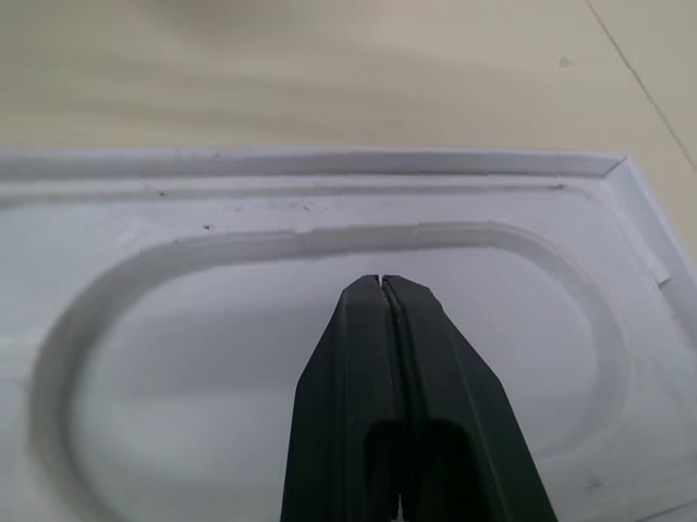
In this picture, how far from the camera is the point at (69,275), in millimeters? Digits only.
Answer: 85
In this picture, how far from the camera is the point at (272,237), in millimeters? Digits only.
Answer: 100
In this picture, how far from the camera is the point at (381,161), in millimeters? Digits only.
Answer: 117
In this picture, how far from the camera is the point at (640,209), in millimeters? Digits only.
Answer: 138
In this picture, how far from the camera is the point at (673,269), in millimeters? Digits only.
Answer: 129
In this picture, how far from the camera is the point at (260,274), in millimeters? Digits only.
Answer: 99
